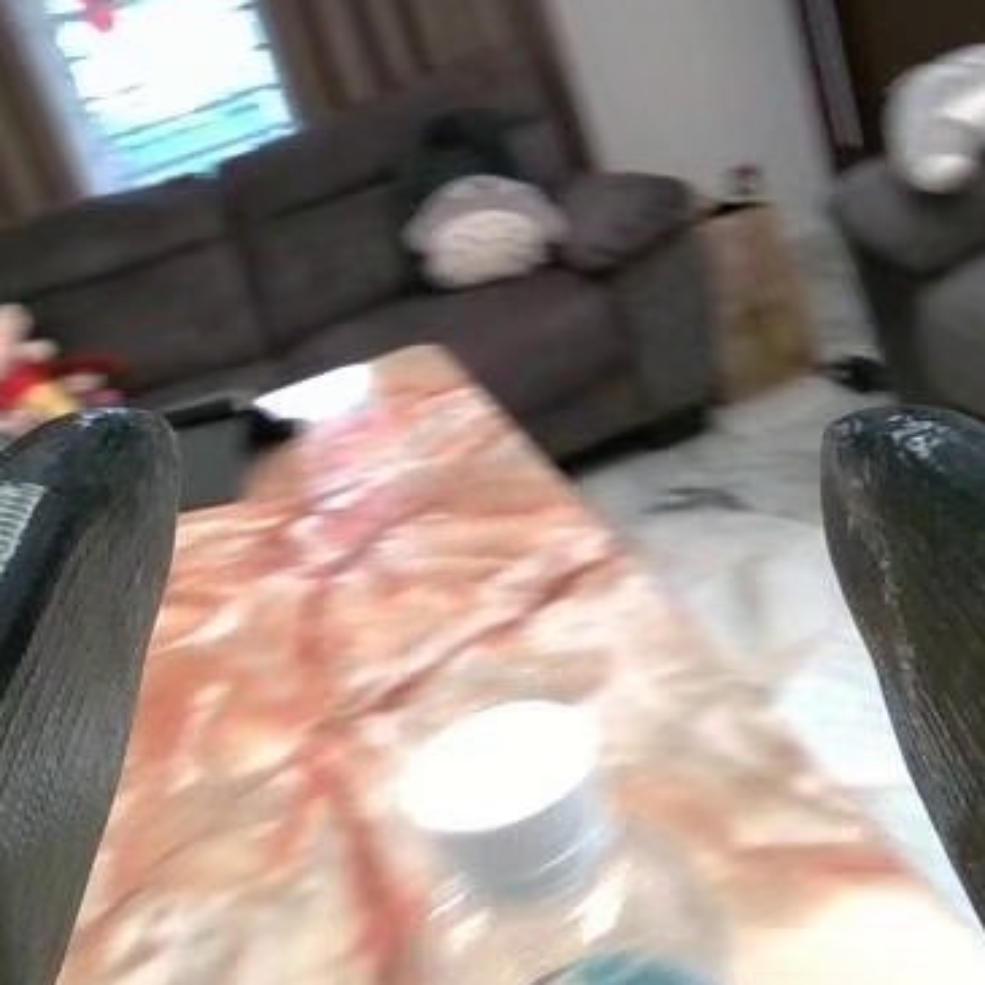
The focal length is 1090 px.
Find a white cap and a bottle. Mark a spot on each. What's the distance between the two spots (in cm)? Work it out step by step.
White cap: pixel (503, 792), depth: about 16.9 cm
Bottle: pixel (562, 918), depth: about 16.9 cm
Offset in the image plane: about 2.2 cm
Depth offset = 16.9 - 16.9 = 0.0 cm
Straight-line distance = sqrt(offset in the image plane^2 + depth offset^2) = sqrt(2.2^2 + 0.0^2) = 2.2 cm
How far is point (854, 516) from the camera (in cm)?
9.3
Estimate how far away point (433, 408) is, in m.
0.804
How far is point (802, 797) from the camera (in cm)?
33.4
